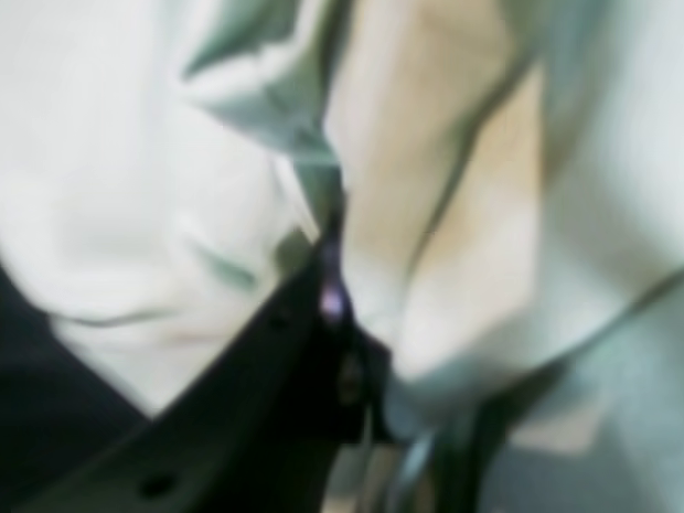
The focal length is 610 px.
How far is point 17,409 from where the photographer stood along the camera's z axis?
0.339 meters

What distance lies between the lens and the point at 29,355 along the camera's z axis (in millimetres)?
308

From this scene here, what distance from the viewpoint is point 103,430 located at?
1.033 ft

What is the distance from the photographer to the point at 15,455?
364 millimetres
